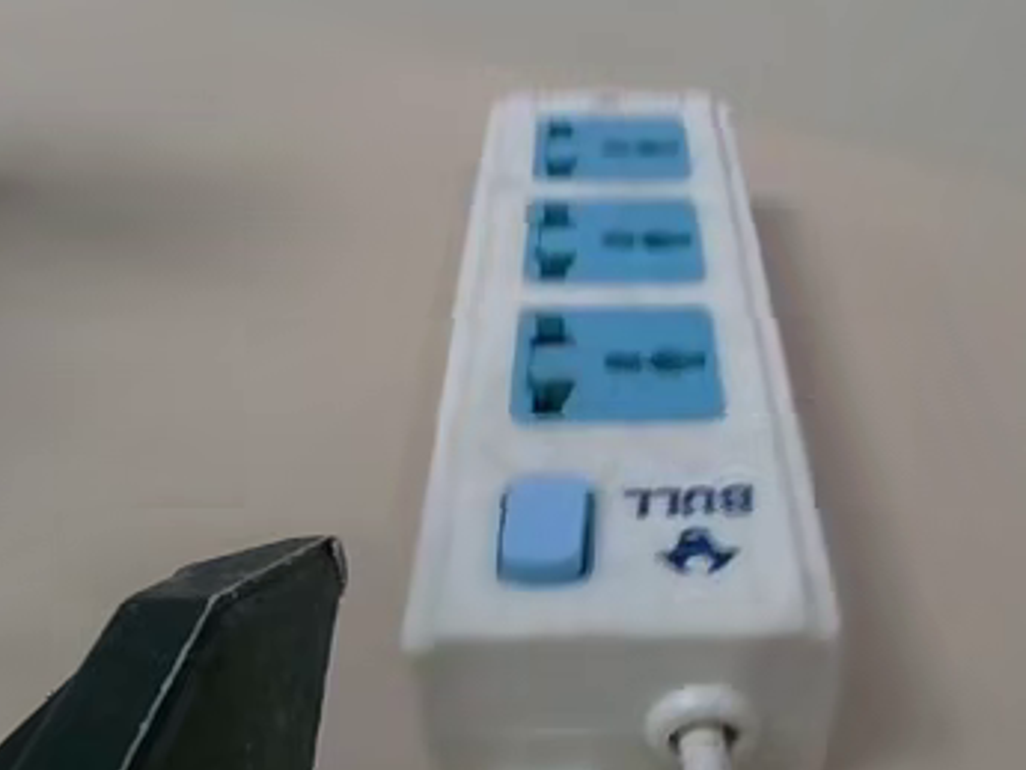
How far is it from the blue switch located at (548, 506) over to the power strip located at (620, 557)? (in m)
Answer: 0.013 m
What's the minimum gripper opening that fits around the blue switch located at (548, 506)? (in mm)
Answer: 12 mm
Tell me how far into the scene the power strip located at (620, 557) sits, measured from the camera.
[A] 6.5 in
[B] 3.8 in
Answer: [A]
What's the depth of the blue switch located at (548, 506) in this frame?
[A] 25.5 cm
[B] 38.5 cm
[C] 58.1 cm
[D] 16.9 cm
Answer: [D]
